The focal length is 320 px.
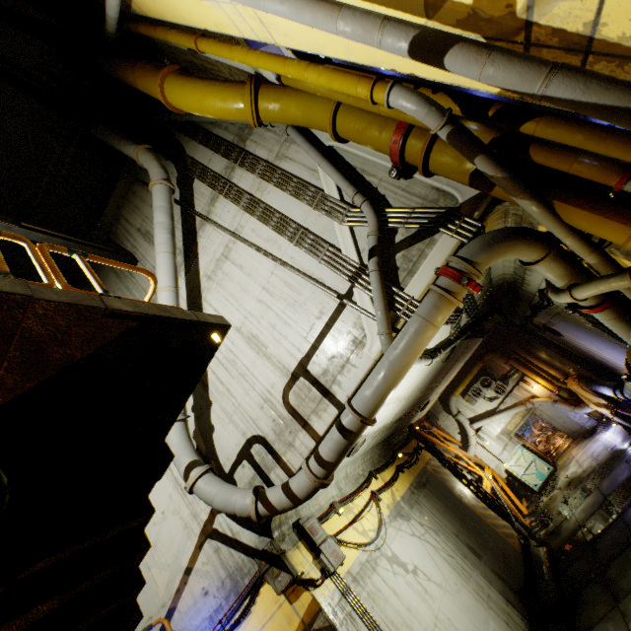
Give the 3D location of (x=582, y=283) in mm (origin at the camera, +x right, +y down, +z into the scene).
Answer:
(4207, -505, 4977)

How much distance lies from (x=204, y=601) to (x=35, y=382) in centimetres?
639

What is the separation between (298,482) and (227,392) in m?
2.97

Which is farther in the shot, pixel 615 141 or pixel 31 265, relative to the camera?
pixel 31 265

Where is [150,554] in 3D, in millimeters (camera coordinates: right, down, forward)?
(-3615, 5234, 6906)

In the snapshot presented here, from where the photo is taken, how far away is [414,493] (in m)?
11.9

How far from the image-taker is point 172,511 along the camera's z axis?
7352 millimetres

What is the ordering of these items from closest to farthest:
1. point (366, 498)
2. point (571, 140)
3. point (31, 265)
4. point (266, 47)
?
point (571, 140) → point (266, 47) → point (366, 498) → point (31, 265)

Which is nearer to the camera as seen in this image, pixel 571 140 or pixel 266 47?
pixel 571 140

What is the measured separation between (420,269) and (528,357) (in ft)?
57.7

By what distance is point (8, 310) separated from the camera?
2227 mm

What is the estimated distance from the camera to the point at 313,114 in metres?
6.54

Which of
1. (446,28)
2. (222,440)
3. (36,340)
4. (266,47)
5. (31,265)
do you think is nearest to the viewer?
(36,340)

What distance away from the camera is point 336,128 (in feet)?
20.9

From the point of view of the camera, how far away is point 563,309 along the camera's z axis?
962 centimetres

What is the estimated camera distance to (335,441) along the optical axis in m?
5.67

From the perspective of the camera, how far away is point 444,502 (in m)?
12.6

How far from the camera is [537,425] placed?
91.2 feet

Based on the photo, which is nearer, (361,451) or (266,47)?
(266,47)

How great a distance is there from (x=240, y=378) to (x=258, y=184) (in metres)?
5.00

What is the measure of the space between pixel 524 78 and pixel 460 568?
39.9 feet

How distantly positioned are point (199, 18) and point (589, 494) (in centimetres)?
2025

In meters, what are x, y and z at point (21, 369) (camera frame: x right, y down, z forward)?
(-2.34, 0.43, 2.51)
